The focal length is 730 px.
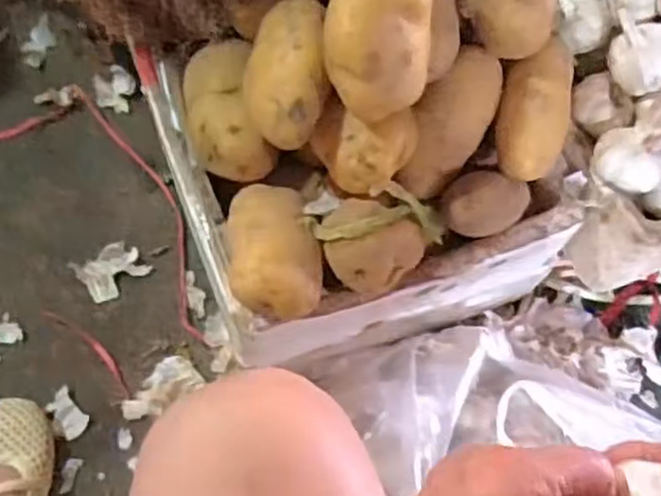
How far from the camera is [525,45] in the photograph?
21.75 inches

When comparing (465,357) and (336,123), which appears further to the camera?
(465,357)

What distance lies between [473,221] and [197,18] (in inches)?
10.98

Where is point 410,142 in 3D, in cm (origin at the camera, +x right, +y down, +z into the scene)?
(5.9, -7.7, 53.8)

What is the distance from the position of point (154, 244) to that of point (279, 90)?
0.406 metres

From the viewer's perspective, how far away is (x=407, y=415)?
633 millimetres

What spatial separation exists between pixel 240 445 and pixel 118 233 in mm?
604

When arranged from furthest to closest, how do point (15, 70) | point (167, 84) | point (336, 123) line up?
point (15, 70) > point (167, 84) > point (336, 123)

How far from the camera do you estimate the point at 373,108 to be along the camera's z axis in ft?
1.616

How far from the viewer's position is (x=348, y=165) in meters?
0.521

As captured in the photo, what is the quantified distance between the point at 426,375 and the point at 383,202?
0.677 ft

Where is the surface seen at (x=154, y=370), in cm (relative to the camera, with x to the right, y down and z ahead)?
(-18.8, 13.1, 78.1)

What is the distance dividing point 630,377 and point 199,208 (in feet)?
1.679

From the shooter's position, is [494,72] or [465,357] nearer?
[494,72]

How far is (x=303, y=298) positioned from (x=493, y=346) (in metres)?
0.287

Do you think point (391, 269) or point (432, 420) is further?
point (432, 420)

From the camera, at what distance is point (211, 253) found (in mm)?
577

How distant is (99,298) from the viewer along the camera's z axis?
82.1 cm

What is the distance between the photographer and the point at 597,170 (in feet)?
1.992

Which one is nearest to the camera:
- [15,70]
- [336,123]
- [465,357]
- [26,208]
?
[336,123]

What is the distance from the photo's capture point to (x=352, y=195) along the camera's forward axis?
53.4 centimetres

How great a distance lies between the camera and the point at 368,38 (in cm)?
47.3

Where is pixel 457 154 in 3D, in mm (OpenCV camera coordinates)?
(101, -75, 588)
